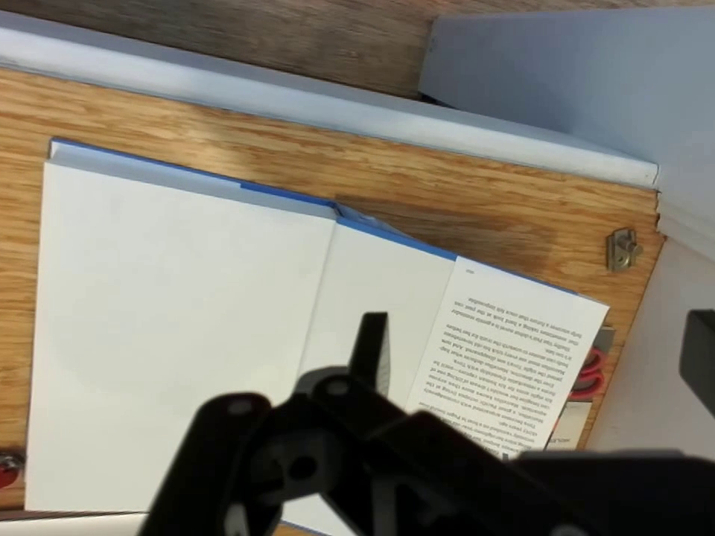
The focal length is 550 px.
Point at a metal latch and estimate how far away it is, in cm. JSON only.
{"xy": [623, 246], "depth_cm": 42.2}
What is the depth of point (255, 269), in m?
0.325
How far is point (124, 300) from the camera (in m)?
0.311
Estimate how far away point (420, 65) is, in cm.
104.8
